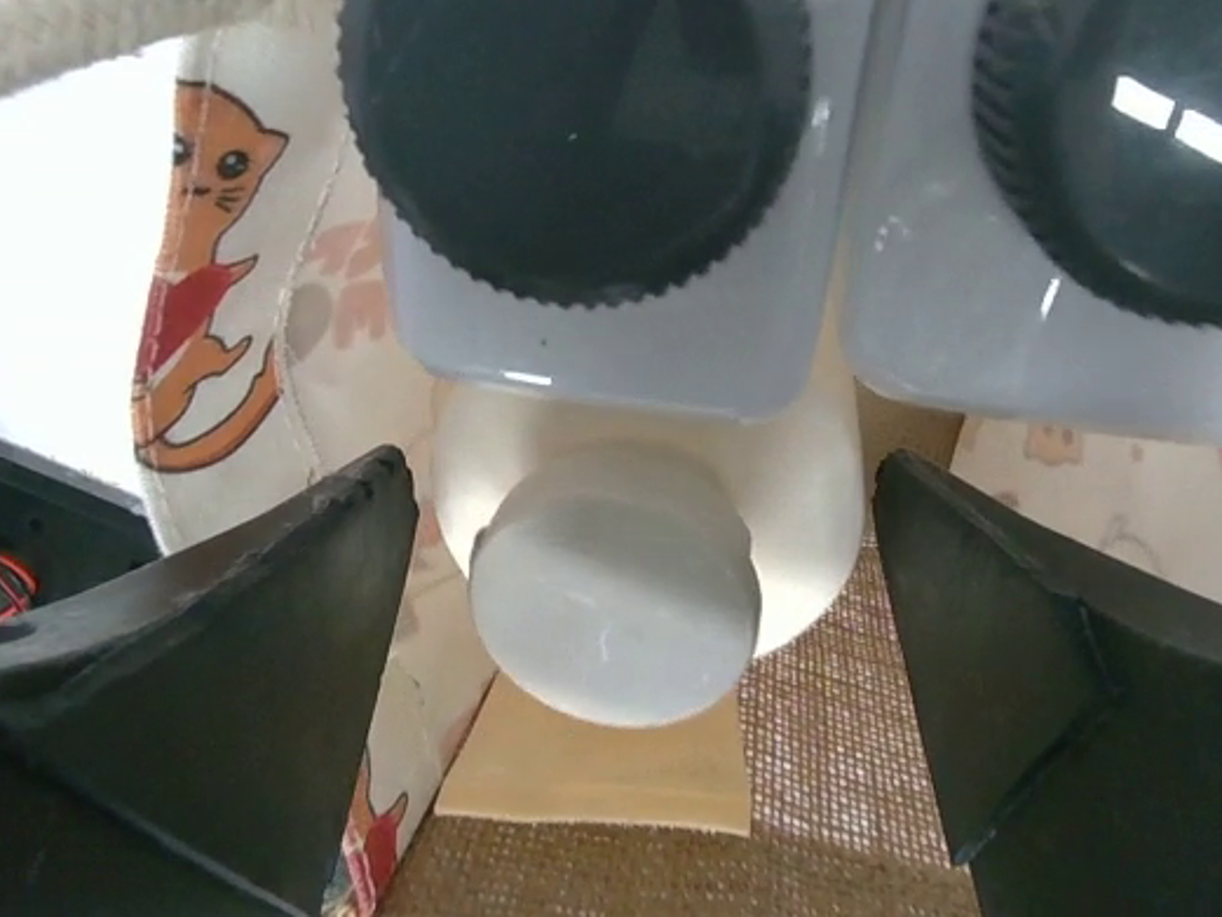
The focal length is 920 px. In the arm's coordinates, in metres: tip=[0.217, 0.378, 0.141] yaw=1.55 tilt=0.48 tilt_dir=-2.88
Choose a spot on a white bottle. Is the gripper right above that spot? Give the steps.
White bottle: at (641, 552)
Where the gripper would land: (644, 468)
Error right in the image ≈ 0.006 m
Error up in the image ≈ 0.009 m (measured in the arm's xy plane; from this camera angle, the point appears below the landing spot)
Image right, in the arm's axes = (cos(yaw), sin(yaw)) = (cos(1.55), sin(1.55)) = (0.021, 1.000)
Image up, in the arm's axes = (-sin(yaw), cos(yaw)) = (-1.000, 0.021)
Move = error right × image right + error up × image up = 0.006 × (0.021, 1.000) + 0.009 × (-1.000, 0.021) = (-0.009, 0.006) m
New position = tip + move = (0.217, 0.378) + (-0.009, 0.006) = (0.208, 0.384) m
Distance to move = √((-0.009)² + 0.006²) = 0.011 m
Lined up (within 0.02 m)? 0.011 < 0.02, so yes
